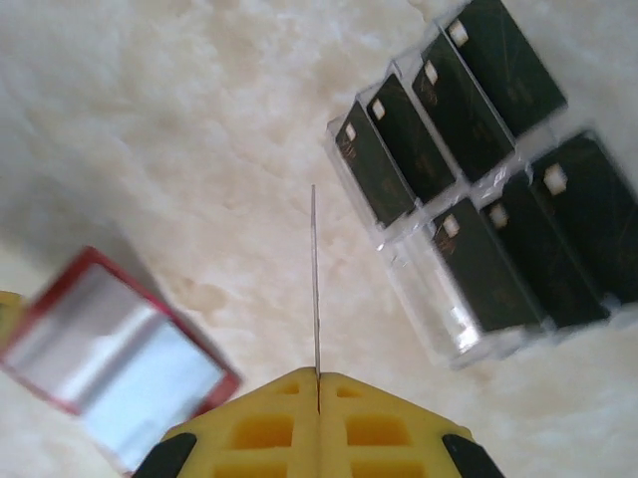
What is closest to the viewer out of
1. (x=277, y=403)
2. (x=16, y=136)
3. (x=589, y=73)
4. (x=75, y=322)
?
(x=277, y=403)

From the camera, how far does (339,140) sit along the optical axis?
315mm

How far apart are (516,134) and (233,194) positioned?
0.209m

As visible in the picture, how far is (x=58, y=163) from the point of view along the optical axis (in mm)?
336

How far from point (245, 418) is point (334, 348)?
0.232 meters

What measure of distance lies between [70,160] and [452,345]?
13.77 inches

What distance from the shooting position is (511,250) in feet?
0.765

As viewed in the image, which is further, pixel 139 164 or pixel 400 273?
pixel 139 164

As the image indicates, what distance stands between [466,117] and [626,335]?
0.665 ft

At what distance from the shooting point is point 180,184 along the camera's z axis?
326mm

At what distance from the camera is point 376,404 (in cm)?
7.3

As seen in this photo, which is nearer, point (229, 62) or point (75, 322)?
point (75, 322)

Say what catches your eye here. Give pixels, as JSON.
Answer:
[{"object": "clear rack", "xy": [451, 344]}]

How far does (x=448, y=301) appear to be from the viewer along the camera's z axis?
29.5cm

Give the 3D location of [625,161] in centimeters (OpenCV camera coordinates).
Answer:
(24.2, -6.5, 30.7)

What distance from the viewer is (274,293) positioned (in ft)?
1.002

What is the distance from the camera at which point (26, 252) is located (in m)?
0.323

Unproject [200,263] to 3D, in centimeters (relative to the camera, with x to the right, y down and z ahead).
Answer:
(-9.4, 1.6, 31.3)
